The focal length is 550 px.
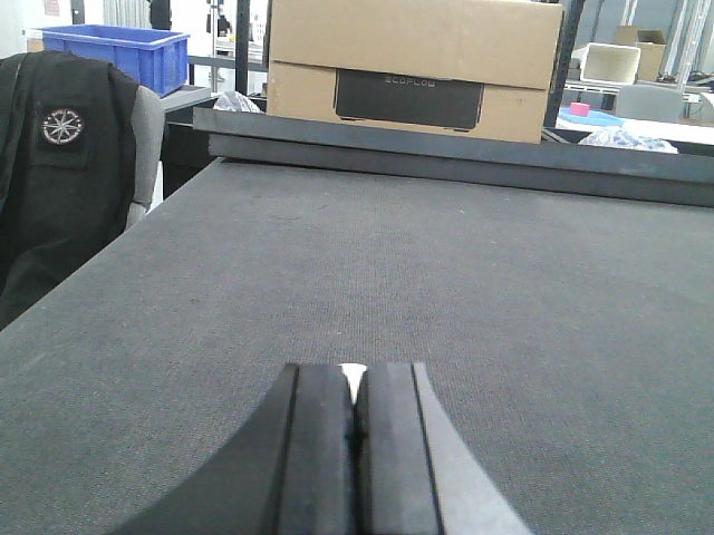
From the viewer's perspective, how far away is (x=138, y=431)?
0.31m

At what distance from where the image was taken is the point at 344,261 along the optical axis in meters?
0.57

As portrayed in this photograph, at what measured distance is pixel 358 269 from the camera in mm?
555

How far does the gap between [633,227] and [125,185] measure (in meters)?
0.90

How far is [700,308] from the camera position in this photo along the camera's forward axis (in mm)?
527

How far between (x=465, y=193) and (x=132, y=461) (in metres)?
0.68

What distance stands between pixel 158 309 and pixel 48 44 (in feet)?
4.31

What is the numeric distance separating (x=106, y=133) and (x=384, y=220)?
64.6cm

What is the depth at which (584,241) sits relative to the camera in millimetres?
692

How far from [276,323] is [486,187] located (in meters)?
0.57

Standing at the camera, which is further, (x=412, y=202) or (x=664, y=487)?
(x=412, y=202)

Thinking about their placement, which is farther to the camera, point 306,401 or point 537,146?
point 537,146

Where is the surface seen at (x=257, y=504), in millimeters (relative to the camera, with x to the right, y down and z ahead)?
(-11, 33, 70)

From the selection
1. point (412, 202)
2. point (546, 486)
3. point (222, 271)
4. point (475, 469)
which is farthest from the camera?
point (412, 202)

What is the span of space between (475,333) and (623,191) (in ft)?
2.03

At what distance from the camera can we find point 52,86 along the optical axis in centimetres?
105.4

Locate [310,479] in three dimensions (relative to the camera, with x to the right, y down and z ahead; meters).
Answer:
(-0.005, 0.033, 0.076)

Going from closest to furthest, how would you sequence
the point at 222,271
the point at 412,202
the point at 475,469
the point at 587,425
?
the point at 475,469
the point at 587,425
the point at 222,271
the point at 412,202

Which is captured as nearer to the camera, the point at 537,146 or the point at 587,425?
the point at 587,425

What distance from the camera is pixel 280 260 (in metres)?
0.56

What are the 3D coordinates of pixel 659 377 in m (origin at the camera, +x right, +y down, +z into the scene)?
(0.231, 0.098, 0.406)

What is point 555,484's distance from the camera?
0.993ft

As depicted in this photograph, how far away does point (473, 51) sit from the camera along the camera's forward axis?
0.90 metres
